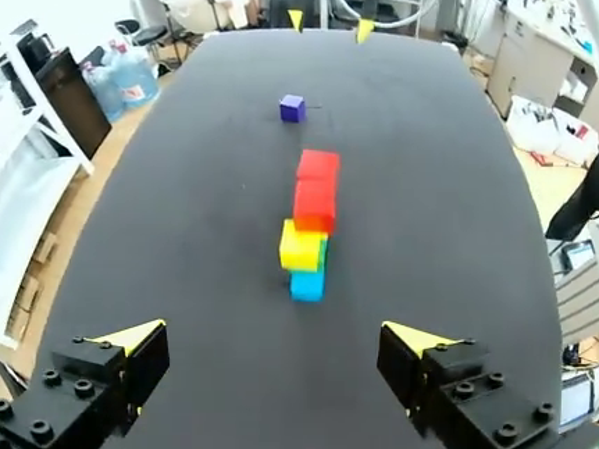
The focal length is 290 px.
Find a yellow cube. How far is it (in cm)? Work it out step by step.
Position in the image: (300, 246)
Edge pixels: (280, 242), (321, 252)
Size in pixels = √((321 - 280)² + (252 - 242)²) = 42 px
Real size ≈ 3.3 cm
Depth = focal length · real size / size in pixels = 290 · 3.3 / 42 = 22.8 cm
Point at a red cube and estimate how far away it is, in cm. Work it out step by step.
Position in the image: (316, 195)
Edge pixels: (314, 180), (314, 231)
Size in pixels = 231 - 180 = 51 px
Real size ≈ 4.0 cm
Depth = focal length · real size / size in pixels = 290 · 4.0 / 51 = 22.7 cm
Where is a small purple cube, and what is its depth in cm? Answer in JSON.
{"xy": [291, 104], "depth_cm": 42.2}
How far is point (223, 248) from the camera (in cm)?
33.8
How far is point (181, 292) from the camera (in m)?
0.313
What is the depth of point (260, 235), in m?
0.343
